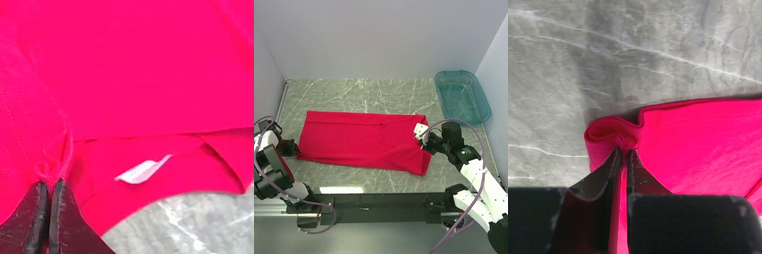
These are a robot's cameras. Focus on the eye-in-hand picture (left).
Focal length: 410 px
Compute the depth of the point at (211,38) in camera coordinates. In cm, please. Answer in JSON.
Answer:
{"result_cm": 32.4}
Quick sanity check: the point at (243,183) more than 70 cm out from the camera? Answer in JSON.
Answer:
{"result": false}
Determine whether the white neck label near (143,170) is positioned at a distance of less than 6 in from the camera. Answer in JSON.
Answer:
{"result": false}
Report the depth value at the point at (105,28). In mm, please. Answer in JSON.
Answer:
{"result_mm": 289}
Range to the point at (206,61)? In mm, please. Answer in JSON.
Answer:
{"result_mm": 319}
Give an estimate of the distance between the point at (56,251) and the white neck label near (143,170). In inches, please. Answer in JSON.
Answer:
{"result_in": 7.8}
